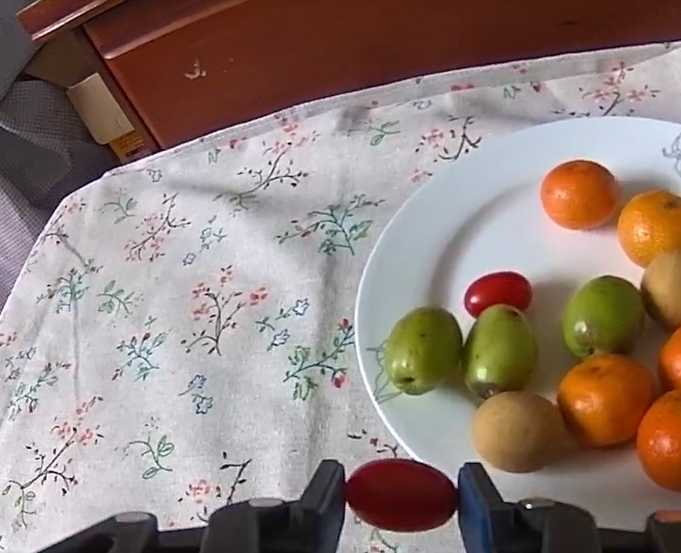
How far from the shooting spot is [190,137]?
41.7cm

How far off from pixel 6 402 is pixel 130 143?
1.101 ft

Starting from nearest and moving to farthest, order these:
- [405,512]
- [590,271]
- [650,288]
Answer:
1. [405,512]
2. [650,288]
3. [590,271]

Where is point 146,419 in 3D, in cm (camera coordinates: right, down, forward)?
(-9.7, 6.9, 28.6)

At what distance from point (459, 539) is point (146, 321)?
0.220 m

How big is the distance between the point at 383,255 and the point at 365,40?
15.0 cm

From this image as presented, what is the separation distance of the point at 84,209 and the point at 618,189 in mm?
377

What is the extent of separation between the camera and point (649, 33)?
305mm

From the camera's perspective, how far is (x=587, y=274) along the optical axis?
238 mm

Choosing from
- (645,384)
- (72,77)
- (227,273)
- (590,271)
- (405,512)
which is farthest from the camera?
(72,77)

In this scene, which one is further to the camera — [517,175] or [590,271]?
[517,175]

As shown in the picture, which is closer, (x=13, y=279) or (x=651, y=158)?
(x=651, y=158)

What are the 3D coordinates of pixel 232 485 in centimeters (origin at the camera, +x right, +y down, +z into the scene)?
(-4.6, 8.6, 24.1)

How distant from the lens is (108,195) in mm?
440

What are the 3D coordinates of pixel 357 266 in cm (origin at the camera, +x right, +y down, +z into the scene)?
(0.8, -0.5, 29.7)

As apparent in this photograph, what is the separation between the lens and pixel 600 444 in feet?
0.574

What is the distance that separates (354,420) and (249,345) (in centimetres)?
7.4

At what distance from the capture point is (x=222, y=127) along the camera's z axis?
408 mm

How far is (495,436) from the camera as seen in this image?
179 millimetres

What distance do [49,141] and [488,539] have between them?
1.954ft

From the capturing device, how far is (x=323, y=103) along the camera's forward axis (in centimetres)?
37.8

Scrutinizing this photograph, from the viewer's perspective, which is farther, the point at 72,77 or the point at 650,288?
the point at 72,77

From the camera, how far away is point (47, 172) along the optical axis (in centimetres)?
57.8
